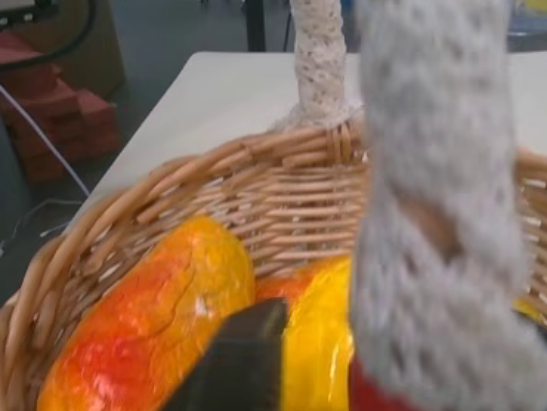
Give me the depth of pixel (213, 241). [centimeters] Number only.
19.2
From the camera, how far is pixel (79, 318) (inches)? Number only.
7.6
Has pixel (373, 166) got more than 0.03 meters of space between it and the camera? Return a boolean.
True
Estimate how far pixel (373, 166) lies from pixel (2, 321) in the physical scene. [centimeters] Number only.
14.0
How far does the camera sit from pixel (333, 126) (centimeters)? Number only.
22.7
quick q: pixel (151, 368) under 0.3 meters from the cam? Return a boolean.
True
